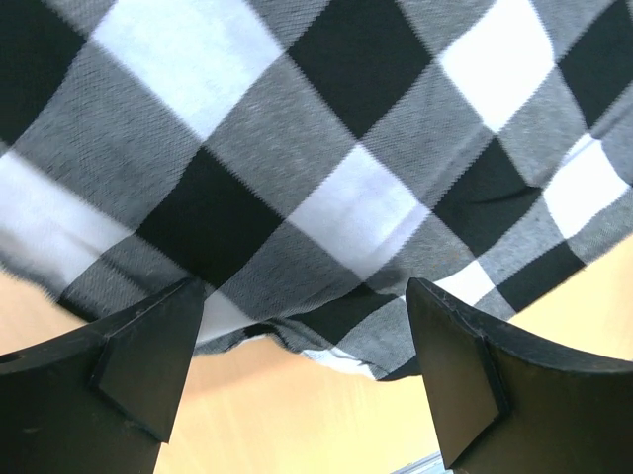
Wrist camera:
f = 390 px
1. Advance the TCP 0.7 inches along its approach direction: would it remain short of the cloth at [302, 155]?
yes
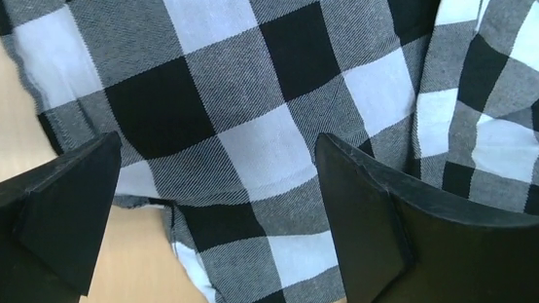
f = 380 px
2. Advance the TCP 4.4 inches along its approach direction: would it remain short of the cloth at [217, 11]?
no
